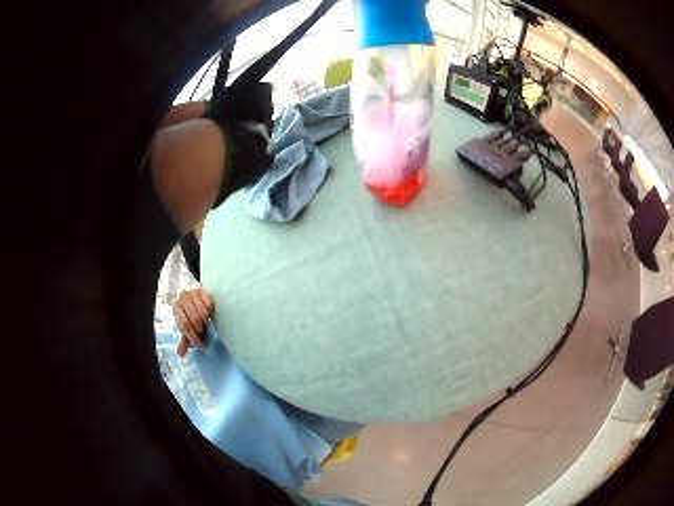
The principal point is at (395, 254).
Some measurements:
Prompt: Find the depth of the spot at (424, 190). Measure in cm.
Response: Close to 19.0 centimeters.

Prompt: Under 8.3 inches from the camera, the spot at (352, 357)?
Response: yes

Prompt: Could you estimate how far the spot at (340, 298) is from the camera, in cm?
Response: Depth: 16.5 centimeters.

